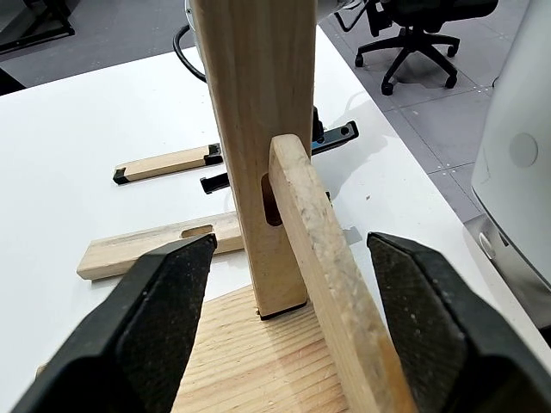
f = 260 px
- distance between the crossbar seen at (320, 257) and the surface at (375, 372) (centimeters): 3.2
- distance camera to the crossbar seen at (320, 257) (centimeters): 7.7
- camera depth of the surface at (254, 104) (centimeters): 9.4
